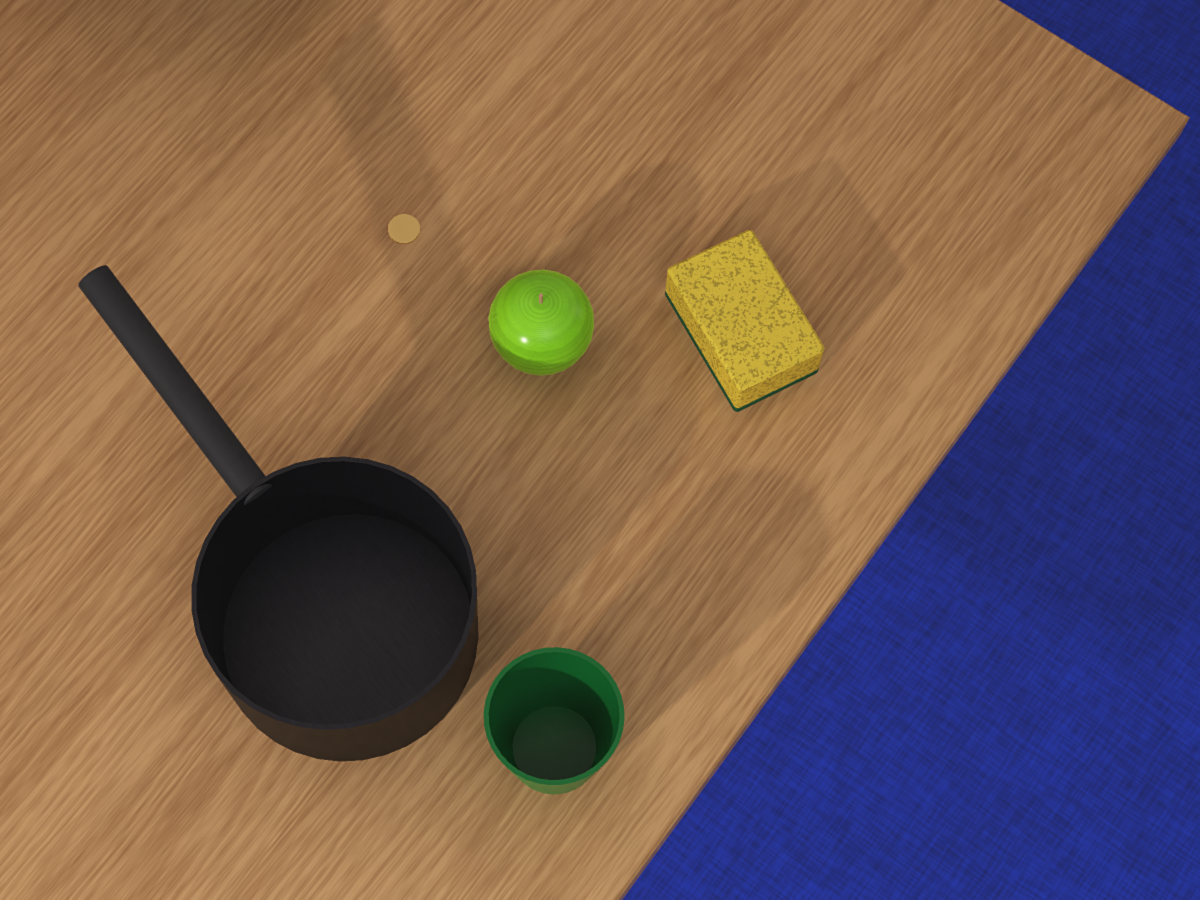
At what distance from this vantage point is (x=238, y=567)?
1.35 m

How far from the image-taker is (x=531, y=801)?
4.314 ft

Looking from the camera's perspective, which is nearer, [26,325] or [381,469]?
[381,469]

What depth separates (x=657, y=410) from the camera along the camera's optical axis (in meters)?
1.41

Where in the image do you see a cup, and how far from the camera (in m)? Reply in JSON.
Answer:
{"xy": [554, 718], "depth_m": 1.330}

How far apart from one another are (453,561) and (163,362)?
0.22 meters

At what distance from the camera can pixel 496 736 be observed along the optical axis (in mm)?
1263

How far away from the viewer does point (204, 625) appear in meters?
1.28

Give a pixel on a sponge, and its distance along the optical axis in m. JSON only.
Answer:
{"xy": [743, 320], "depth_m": 1.391}

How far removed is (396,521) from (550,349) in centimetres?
15.0

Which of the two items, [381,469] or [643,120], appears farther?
[643,120]

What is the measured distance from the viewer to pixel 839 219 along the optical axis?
1.46 metres

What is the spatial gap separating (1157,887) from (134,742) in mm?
1147

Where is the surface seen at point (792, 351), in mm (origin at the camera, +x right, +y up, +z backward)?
(126, 64, -1384)

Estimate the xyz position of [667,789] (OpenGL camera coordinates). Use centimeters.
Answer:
(4.2, -21.1, -131.9)

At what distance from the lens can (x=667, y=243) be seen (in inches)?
57.27

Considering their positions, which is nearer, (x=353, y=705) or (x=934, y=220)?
(x=353, y=705)

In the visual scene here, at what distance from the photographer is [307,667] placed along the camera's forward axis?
1339 millimetres

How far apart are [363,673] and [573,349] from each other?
9.76 inches
